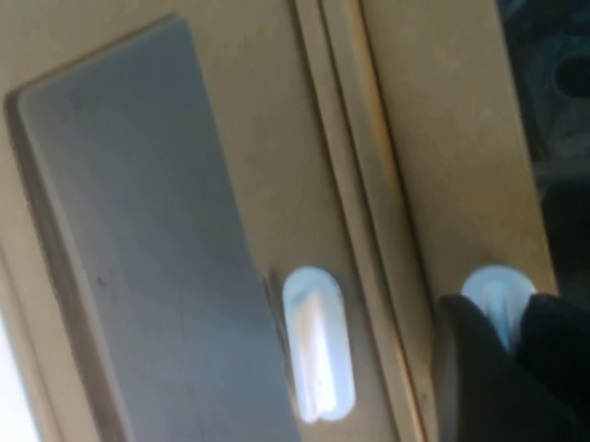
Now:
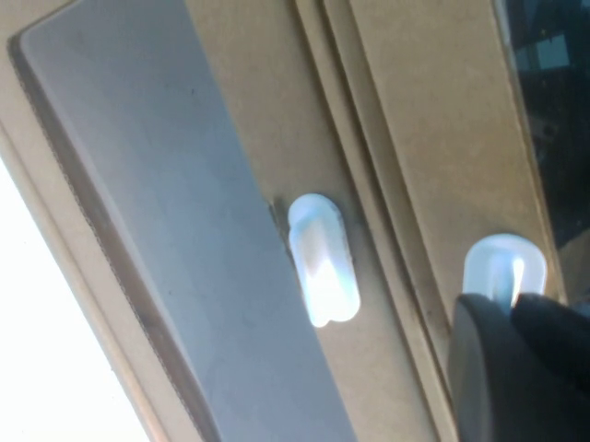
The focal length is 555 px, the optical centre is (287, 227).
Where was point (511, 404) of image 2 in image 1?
on the gripper
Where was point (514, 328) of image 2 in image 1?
on the gripper
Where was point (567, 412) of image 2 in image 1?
on the gripper
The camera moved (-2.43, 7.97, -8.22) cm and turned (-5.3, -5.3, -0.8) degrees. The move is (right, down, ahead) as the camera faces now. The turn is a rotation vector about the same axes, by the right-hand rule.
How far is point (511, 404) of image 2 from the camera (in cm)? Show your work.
In image 1: it moves with the camera, so can't triangulate
Depth ≈ 4.6 cm
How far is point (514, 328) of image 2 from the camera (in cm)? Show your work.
In image 1: it moves with the camera, so can't triangulate
Depth ≈ 8.8 cm
